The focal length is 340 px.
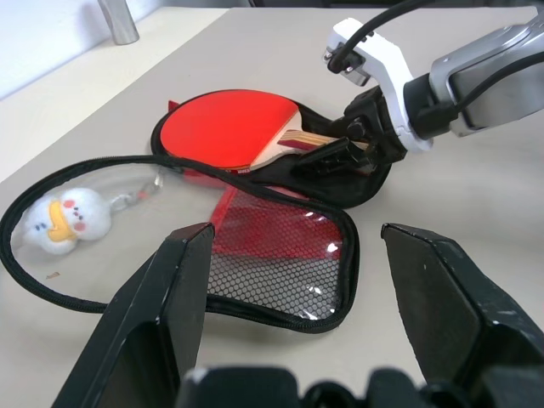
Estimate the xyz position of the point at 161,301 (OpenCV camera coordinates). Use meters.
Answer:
(-0.021, 0.018, 0.062)

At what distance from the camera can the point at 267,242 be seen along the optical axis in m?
0.26

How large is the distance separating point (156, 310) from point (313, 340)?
0.587ft

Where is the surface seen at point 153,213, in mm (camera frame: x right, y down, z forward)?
(-113, 6, 316)

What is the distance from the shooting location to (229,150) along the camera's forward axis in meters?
0.34

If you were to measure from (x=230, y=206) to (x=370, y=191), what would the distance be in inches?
4.76

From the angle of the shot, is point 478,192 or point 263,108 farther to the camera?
point 263,108

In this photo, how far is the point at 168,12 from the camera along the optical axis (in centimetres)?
82.5

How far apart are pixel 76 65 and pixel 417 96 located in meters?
0.67

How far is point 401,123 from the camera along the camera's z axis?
0.23 metres

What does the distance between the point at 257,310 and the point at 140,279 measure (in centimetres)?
13.4

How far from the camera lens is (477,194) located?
0.28 metres

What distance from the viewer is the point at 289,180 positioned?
12.01 inches

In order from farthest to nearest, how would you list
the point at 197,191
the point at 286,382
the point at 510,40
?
the point at 197,191 → the point at 510,40 → the point at 286,382

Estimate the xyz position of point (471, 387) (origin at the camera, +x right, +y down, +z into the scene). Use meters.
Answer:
(0.038, 0.034, 0.063)

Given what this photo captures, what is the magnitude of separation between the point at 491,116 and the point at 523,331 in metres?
0.20

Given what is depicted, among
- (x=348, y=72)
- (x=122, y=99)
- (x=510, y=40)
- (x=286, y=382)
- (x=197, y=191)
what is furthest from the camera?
(x=122, y=99)

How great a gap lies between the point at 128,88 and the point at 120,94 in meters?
0.02

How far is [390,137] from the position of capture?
254 mm

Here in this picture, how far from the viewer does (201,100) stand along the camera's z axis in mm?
423

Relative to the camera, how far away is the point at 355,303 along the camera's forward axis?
0.23m

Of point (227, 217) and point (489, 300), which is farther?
point (227, 217)
